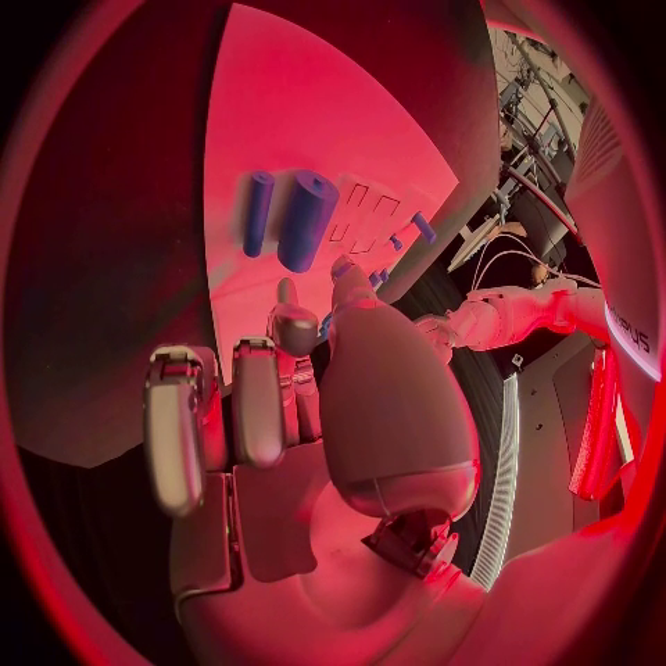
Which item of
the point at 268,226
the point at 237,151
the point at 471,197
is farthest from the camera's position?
the point at 471,197

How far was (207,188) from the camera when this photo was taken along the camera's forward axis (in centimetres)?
7.9

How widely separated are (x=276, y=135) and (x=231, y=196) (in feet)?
0.132

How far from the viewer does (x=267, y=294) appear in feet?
0.637

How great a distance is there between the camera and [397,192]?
0.188 metres

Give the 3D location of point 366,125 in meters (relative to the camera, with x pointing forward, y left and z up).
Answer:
(0.105, -0.029, 0.124)

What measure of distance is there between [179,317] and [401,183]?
256 millimetres

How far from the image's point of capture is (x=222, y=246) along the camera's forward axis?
0.377 feet

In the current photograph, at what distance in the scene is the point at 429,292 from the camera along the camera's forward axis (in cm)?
186.3

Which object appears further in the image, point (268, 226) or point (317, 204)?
point (268, 226)

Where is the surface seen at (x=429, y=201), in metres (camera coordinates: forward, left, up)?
(0.249, -0.164, 0.170)

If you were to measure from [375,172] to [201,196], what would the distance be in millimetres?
146

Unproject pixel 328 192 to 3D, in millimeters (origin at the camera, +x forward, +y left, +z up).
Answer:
(107, 0, 72)

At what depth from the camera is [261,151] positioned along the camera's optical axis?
8.4cm

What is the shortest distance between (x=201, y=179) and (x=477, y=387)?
7.770 feet

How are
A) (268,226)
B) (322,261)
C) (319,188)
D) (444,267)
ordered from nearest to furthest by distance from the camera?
(319,188), (268,226), (322,261), (444,267)

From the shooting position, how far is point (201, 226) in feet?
0.317

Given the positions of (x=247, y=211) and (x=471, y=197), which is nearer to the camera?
(x=247, y=211)

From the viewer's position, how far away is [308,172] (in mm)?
109

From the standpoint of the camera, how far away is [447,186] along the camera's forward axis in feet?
0.799

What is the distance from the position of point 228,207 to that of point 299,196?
4.6 centimetres
